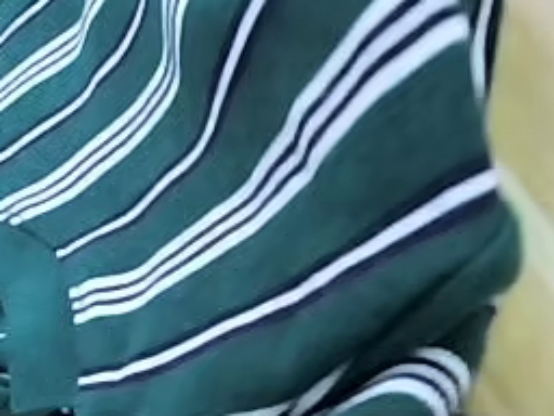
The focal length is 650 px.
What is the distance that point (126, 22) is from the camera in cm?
15.8

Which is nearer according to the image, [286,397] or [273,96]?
[286,397]

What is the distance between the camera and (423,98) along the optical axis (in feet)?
0.311

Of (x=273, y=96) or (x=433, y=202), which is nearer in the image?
(x=433, y=202)

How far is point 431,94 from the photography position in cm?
9.5

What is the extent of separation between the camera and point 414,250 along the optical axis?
86 millimetres

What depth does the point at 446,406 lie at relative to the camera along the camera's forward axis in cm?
7.8

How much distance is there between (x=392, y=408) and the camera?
0.077 metres

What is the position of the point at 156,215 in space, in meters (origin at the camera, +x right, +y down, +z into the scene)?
(-0.024, 0.002, 0.130)

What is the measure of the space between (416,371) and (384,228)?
0.020 m

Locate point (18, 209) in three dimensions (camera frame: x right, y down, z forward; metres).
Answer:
(-0.065, 0.000, 0.164)

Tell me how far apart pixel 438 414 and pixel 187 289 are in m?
0.053

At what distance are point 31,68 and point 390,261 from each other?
0.454 ft

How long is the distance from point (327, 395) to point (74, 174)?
0.307 feet

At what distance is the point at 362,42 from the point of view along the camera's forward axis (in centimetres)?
10.4

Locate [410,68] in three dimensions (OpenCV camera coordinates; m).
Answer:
(0.018, -0.018, 0.097)

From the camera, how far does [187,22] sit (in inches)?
5.03

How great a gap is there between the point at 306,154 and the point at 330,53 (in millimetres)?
16

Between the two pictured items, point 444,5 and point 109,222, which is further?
point 109,222

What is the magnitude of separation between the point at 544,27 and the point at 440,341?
2.54 inches

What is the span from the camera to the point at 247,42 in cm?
12.0
